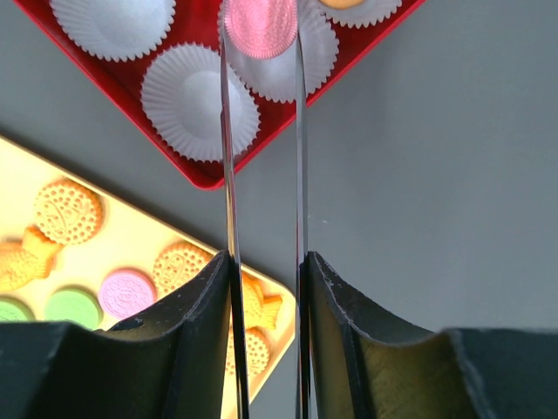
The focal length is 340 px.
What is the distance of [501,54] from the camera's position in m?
0.25

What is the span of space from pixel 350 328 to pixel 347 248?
214 millimetres

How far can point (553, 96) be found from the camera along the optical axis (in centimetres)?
25.9

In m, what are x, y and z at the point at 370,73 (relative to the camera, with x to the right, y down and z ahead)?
(0.067, -0.101, 0.248)

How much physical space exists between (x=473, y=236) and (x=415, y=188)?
0.07 m

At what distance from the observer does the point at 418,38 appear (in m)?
0.24

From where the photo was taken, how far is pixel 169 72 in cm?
22.0

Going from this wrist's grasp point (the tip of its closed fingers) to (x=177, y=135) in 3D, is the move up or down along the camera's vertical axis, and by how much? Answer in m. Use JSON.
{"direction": "up", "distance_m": 0.072}

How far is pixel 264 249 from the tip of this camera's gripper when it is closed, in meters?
0.13

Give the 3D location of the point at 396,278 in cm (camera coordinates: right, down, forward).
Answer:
(10.0, 5.6, 29.0)

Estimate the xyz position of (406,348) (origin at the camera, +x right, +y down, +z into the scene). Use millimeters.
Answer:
(16, 17, 42)

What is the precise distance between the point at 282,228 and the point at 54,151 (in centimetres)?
18.0

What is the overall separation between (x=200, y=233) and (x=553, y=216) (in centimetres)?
29.4

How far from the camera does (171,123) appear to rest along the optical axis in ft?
0.75

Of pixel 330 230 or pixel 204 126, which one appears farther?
pixel 330 230

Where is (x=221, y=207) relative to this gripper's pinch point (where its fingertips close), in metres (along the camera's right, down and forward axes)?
(-0.041, -0.024, 0.117)

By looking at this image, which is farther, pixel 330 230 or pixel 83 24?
pixel 330 230

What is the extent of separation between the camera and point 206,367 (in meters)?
0.08

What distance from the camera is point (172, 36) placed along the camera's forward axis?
223 mm

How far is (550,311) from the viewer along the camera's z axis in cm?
30.7

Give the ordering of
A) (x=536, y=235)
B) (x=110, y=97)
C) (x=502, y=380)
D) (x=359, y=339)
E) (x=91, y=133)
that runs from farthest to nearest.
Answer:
(x=536, y=235)
(x=91, y=133)
(x=110, y=97)
(x=359, y=339)
(x=502, y=380)

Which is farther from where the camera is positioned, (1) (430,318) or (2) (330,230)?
(1) (430,318)

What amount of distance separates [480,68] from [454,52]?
24 millimetres

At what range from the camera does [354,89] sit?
0.25 metres

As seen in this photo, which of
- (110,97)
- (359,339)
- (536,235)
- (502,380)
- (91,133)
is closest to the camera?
(502,380)

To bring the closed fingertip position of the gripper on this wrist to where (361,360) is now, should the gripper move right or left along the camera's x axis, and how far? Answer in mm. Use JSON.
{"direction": "right", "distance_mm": 17}

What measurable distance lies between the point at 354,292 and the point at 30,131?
264 mm
